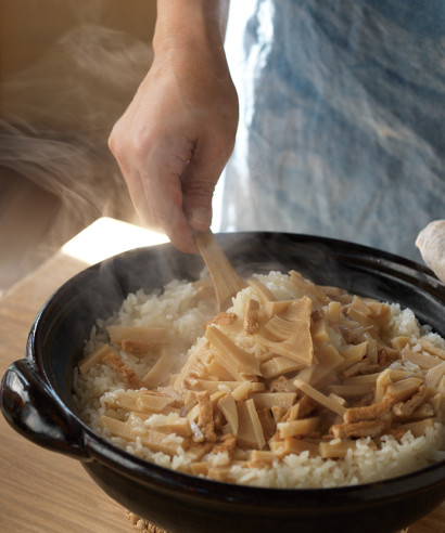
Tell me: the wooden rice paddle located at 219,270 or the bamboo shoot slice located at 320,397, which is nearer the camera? bamboo shoot slice
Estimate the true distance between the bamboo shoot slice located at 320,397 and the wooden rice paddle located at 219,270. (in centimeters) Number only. 15.7
